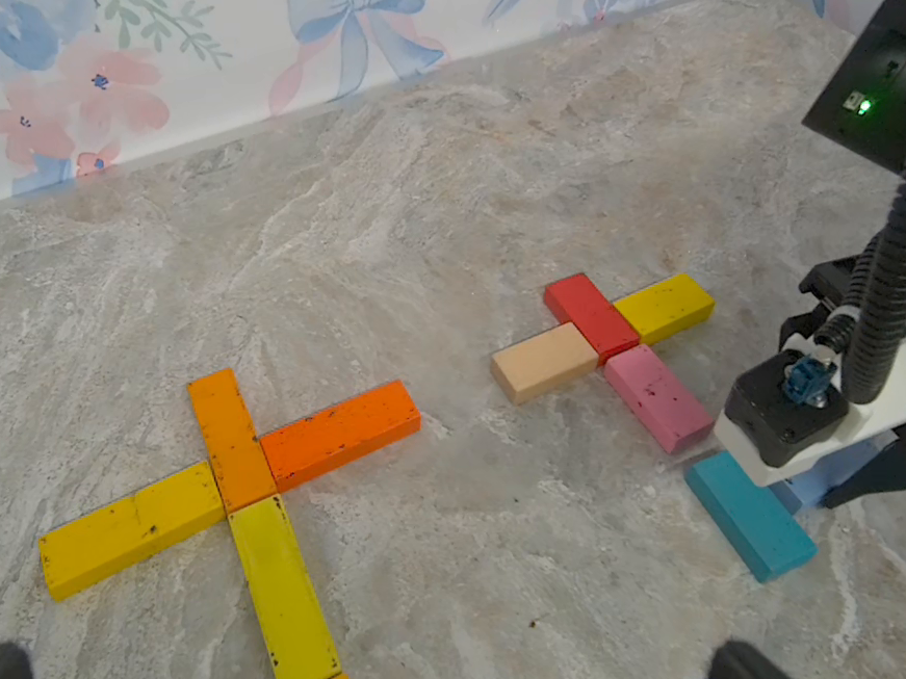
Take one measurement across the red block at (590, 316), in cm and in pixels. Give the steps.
True span ≈ 6.0 cm
Edge pixels: (557, 281), (623, 351)
Apparent span = √((623 − 557)² + (351 − 281)²) = 96 px
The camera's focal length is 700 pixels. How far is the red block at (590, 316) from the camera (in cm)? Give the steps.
Depth = focal length × true span / apparent span = 700 × 6.0 / 96 = 43.8 cm
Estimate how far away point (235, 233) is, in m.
0.53
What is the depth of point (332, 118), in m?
0.63
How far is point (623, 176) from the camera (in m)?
0.56
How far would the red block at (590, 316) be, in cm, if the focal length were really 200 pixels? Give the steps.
Depth = focal length × true span / apparent span = 200 × 6.0 / 96 = 12.5 cm
